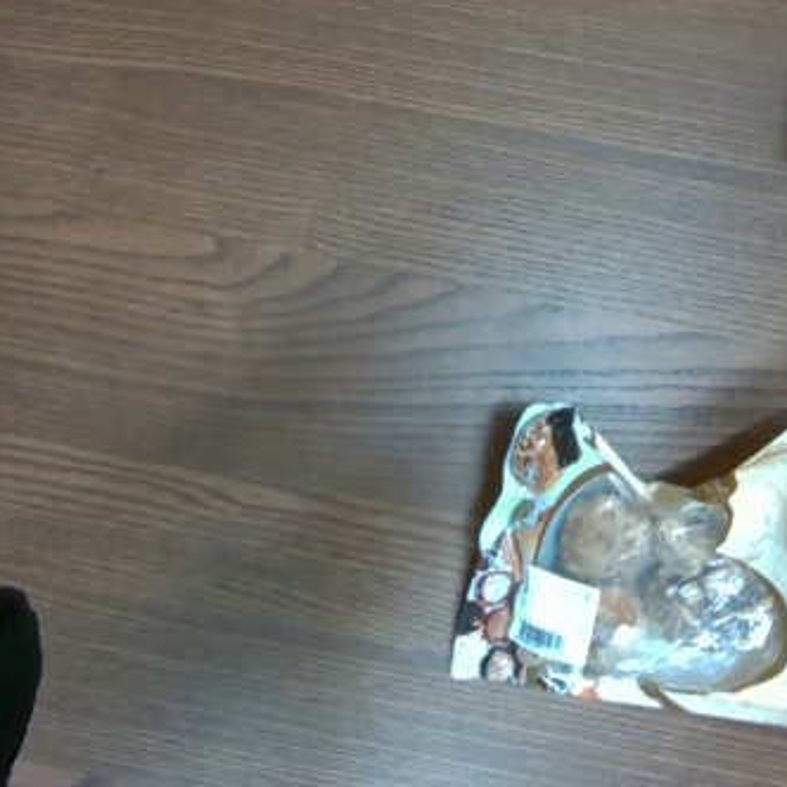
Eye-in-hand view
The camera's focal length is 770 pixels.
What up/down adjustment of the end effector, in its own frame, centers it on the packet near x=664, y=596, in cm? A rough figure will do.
Down: 19 cm
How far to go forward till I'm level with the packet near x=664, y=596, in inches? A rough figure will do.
8 in
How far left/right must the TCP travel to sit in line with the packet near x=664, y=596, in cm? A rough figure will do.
Right: 11 cm
